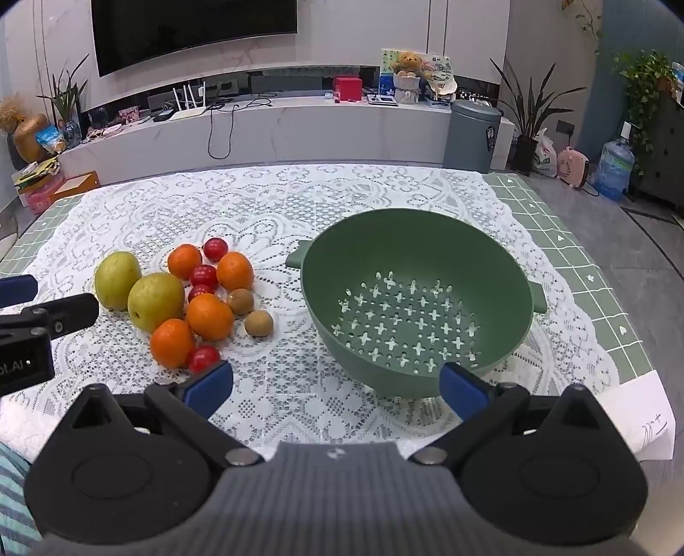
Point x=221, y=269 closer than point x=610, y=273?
yes

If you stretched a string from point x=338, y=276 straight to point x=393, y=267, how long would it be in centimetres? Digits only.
7.0

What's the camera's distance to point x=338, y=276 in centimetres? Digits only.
32.2

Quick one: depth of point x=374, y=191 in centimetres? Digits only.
52.0

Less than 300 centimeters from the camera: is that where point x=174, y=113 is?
yes

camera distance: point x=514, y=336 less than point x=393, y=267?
yes

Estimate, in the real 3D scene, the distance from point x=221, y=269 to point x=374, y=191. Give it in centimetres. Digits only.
30.5

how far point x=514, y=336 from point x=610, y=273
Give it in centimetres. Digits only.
134.3

